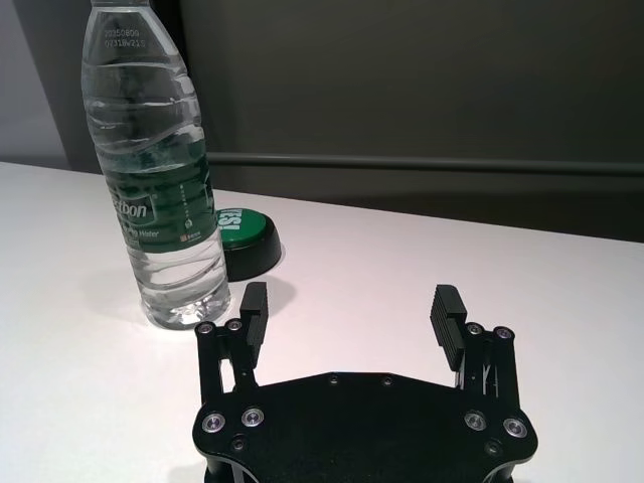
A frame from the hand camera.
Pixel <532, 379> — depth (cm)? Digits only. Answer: 25.1
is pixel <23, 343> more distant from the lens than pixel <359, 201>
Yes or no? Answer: No.
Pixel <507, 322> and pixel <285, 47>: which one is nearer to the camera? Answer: pixel <507, 322>
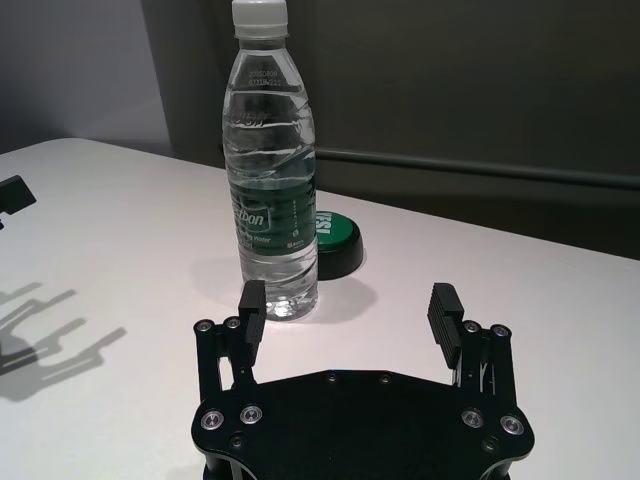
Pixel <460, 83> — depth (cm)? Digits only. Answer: 81.8
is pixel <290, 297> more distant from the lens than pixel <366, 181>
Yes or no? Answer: No.
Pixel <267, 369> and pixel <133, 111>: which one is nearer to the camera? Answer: pixel <267, 369>
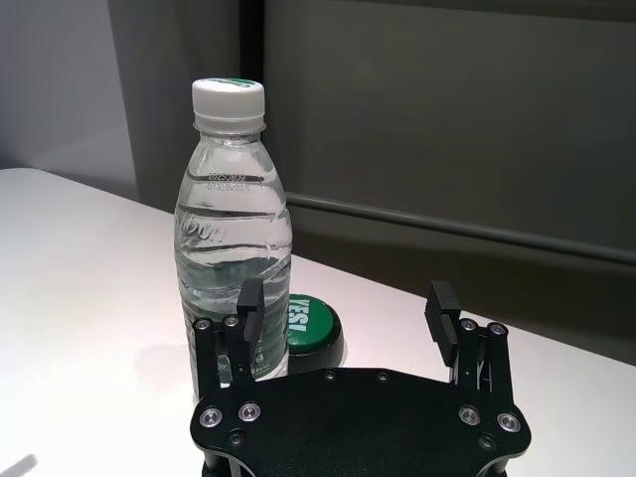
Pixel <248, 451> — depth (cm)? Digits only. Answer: 9.3
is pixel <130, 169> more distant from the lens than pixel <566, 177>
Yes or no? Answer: No.
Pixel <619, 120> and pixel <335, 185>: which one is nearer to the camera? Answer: pixel <619, 120>
